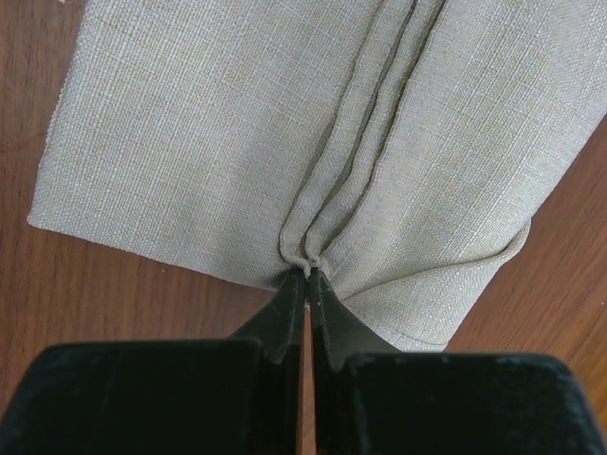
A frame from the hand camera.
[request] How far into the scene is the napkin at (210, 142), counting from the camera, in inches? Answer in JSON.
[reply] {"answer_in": 4.8}
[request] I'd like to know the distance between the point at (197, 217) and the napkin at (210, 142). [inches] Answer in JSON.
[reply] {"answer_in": 1.0}
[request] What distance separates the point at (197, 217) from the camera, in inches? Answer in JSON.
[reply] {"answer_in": 5.2}
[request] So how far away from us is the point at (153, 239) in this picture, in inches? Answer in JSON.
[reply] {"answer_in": 5.1}
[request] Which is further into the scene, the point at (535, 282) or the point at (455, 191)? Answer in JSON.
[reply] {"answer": "point at (535, 282)"}
